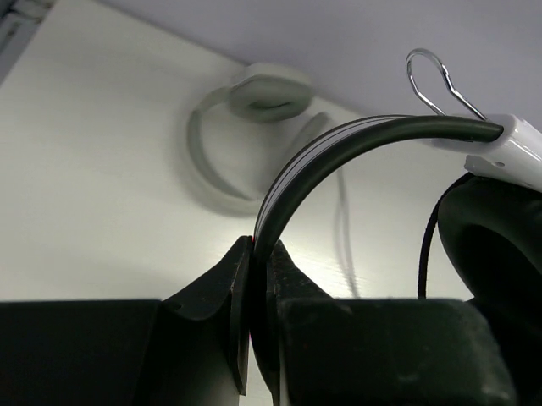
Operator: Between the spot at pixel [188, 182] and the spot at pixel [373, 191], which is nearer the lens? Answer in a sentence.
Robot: The spot at pixel [188, 182] is in front.
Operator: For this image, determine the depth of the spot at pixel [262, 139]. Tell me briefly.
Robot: Maybe 494 millimetres.
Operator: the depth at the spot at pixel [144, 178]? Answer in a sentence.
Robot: I'd say 429 millimetres.
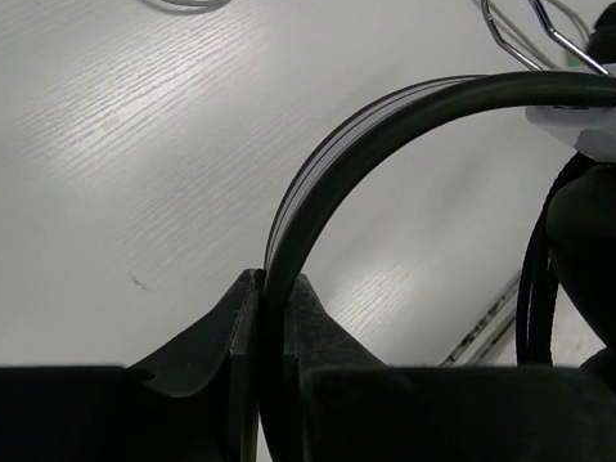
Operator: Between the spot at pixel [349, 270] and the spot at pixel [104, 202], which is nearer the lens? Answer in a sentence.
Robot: The spot at pixel [104, 202] is in front.
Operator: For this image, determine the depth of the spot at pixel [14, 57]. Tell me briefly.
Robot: Maybe 302 millimetres.
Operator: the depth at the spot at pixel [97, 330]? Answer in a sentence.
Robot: I'd say 305 millimetres.
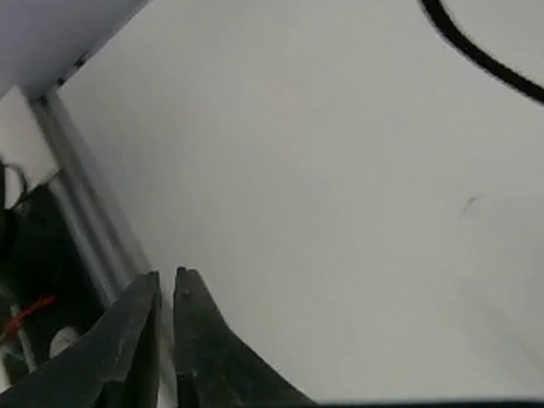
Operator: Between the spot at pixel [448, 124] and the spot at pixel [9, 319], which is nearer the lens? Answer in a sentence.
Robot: The spot at pixel [448, 124] is in front.
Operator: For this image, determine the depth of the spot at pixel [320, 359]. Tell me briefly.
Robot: Maybe 394 millimetres.
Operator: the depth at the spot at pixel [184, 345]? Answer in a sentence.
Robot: I'd say 99 millimetres.
